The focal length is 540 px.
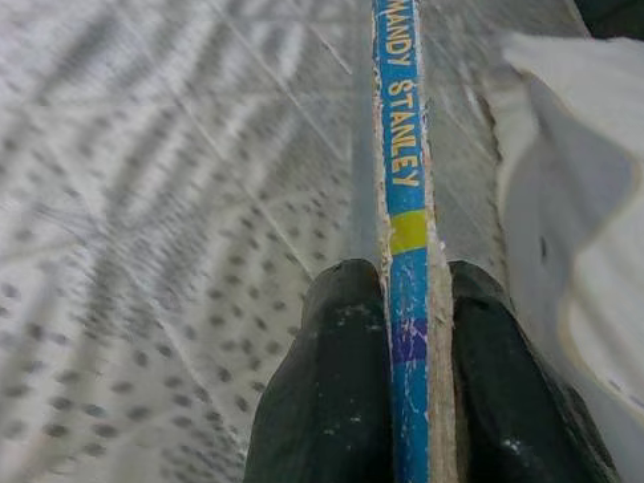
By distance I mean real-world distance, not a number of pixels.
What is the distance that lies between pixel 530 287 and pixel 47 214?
0.309m

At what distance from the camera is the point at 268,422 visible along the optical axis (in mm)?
61

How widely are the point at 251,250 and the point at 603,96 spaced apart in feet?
1.022

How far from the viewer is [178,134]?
1.172ft

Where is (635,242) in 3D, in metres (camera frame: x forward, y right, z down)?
(0.311, 0.190, 0.000)

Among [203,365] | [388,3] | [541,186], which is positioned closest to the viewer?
[388,3]

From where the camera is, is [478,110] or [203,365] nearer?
[203,365]

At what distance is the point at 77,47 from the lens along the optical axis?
36.7cm

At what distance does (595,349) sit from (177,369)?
225 mm

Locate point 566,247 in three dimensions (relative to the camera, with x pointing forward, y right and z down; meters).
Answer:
(0.350, 0.164, 0.004)

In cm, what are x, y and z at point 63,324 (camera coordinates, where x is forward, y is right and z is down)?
(25.4, -11.7, 3.8)

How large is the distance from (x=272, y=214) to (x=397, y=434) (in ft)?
0.960

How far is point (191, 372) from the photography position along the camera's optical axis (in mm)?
264

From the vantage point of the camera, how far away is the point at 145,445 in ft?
0.775

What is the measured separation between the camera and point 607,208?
0.340 m

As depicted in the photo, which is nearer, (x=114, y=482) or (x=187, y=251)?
(x=114, y=482)

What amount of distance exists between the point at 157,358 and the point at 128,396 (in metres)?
0.022

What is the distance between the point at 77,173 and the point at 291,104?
7.09 inches

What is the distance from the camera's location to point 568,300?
0.327m

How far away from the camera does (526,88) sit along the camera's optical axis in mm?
483

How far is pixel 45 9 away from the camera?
37.7 centimetres

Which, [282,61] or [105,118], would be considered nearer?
[105,118]

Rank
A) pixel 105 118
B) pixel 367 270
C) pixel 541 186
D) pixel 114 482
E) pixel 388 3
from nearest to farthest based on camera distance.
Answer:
pixel 367 270
pixel 388 3
pixel 114 482
pixel 105 118
pixel 541 186
